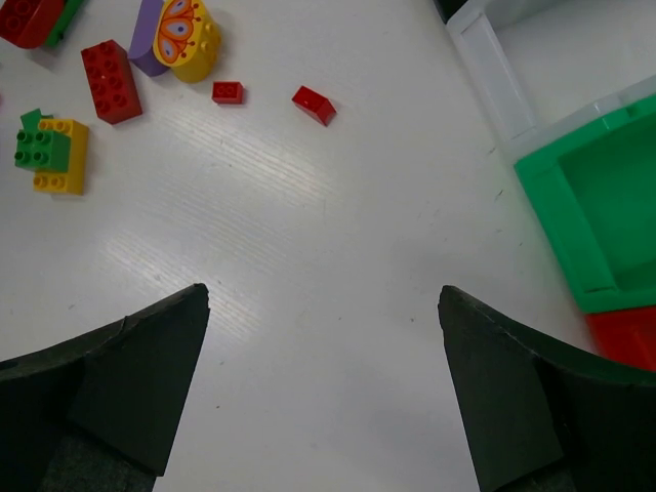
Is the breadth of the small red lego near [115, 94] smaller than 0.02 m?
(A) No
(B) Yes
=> (A)
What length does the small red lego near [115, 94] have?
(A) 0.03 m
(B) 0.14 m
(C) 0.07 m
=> (C)
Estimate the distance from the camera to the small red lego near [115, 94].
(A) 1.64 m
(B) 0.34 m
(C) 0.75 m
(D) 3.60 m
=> (B)
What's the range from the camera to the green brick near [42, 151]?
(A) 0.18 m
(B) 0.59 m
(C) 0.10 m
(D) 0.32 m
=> (D)
